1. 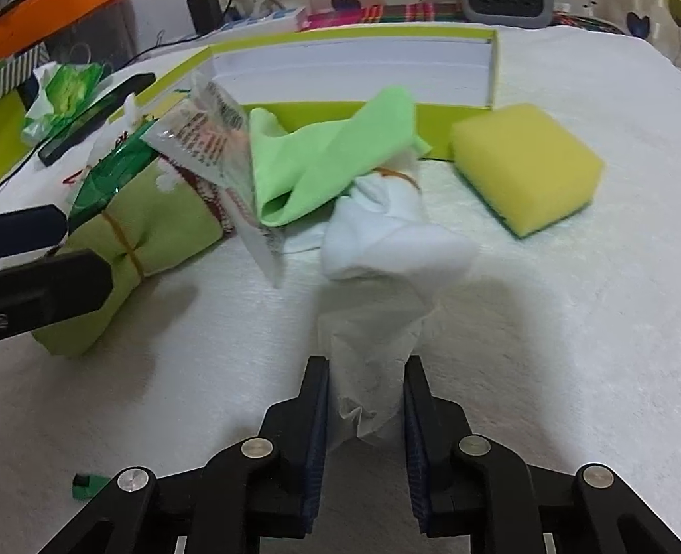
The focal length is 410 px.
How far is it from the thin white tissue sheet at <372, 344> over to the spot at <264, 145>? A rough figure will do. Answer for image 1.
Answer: Approx. 103 mm.
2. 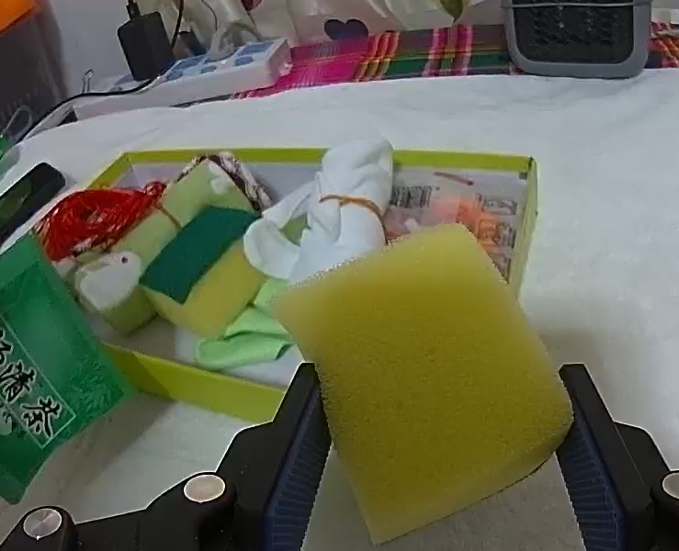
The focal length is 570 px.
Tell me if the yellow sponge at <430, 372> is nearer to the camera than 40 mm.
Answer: No.
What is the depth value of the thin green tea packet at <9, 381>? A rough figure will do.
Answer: Approx. 173 mm.
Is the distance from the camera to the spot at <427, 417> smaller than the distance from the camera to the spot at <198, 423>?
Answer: Yes.
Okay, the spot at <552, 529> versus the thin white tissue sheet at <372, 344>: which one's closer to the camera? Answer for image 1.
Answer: The spot at <552, 529>.
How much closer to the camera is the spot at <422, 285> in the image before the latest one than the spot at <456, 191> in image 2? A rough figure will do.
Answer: 131 mm.
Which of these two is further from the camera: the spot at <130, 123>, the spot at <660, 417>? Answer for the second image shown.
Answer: The spot at <130, 123>.
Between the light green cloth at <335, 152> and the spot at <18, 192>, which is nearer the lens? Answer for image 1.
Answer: The light green cloth at <335, 152>.
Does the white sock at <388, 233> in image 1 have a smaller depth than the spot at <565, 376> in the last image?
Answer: No.
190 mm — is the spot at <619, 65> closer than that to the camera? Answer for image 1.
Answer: No.
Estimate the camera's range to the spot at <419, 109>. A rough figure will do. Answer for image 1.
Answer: Approx. 184 mm.
